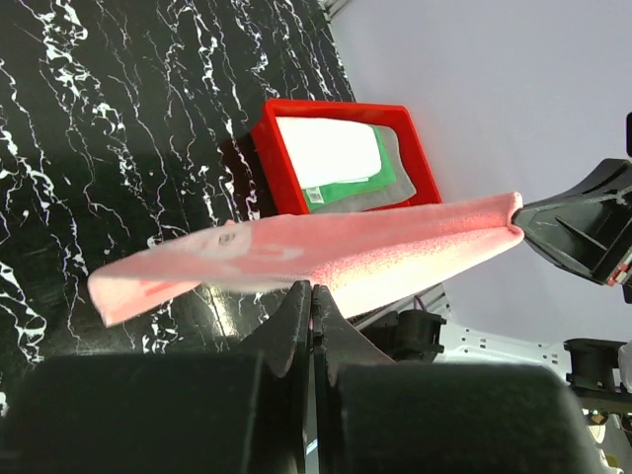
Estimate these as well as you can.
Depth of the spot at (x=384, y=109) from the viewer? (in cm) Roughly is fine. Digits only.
83

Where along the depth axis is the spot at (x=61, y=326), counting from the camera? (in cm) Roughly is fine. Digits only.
42

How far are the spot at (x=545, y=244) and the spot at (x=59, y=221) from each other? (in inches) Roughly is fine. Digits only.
20

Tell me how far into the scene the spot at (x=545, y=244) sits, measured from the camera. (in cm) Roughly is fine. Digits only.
30

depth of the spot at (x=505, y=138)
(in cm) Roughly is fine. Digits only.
79

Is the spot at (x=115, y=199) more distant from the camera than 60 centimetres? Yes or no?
No.

